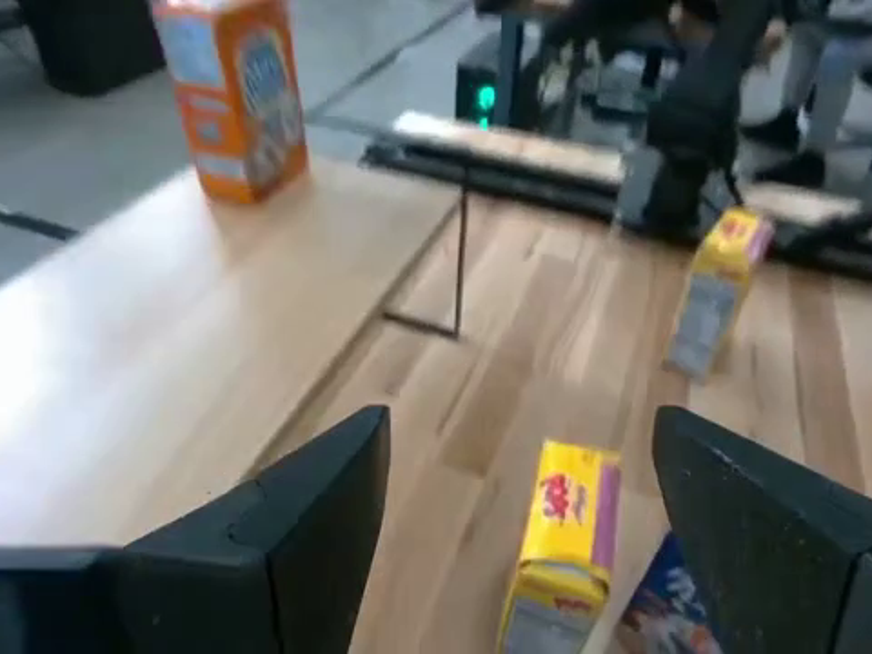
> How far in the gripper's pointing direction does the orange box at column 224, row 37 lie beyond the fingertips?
The approach depth from the fingertips to the orange box at column 224, row 37 is about 26.9 centimeters.
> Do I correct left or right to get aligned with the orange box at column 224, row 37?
Measured against the claw, the orange box at column 224, row 37 lies left.
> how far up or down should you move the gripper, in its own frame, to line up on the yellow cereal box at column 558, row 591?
The gripper's vertical error to the yellow cereal box at column 558, row 591, expressed in its own frame, is 13.4 centimeters down.
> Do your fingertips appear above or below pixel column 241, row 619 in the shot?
The fingertips appear above pixel column 241, row 619 in the shot.
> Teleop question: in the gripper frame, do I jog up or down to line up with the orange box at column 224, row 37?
In gripper coordinates, pointing straight at the orange box at column 224, row 37 requires the gripper to move up.
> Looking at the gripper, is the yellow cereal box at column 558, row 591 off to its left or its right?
Measured against the claw, the yellow cereal box at column 558, row 591 lies right.
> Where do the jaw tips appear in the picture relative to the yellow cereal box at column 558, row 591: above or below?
The jaw tips appear above the yellow cereal box at column 558, row 591 in the picture.
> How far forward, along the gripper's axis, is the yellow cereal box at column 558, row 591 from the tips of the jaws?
The approach-axis offset between the TCP and the yellow cereal box at column 558, row 591 is 10.1 centimeters.
